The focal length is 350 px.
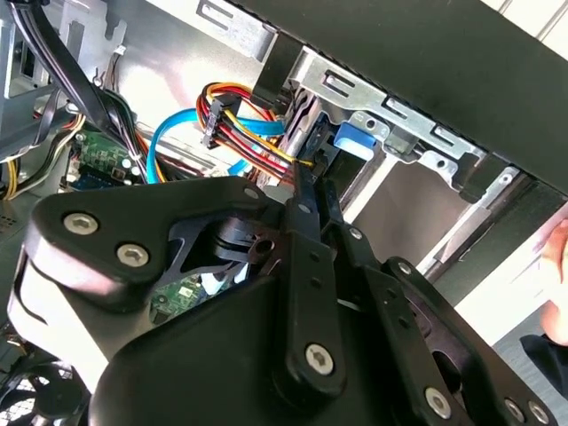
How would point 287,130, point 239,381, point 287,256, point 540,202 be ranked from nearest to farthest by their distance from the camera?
point 239,381 < point 287,256 < point 540,202 < point 287,130

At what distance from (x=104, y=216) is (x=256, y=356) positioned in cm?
4.4

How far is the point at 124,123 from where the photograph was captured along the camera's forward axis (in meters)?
0.229

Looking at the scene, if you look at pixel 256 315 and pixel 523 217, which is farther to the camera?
pixel 523 217

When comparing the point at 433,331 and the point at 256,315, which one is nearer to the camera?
the point at 256,315

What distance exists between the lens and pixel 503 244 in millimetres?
149

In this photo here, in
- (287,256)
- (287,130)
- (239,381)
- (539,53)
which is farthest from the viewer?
(287,130)

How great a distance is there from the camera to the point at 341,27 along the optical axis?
4.38 inches

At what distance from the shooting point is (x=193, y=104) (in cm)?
29.5

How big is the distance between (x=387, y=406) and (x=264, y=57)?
10.8 cm

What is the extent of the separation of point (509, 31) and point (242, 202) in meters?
0.101

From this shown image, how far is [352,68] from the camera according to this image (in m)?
0.117

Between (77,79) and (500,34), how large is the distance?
0.588 feet

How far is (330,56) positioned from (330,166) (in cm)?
5.2

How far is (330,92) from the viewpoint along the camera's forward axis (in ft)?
0.409

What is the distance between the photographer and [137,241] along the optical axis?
0.246ft

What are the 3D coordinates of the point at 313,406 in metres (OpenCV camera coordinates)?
(0.005, 0.034, 0.061)

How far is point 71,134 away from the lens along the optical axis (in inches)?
11.12

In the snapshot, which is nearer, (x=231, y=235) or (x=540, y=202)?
(x=231, y=235)

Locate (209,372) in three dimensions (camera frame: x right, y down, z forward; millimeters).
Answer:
(-13, 28, 61)

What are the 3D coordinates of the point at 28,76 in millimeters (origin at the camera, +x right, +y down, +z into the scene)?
(-200, -106, 274)

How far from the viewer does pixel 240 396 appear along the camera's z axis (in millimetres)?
60

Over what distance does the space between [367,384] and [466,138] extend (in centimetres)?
10.1
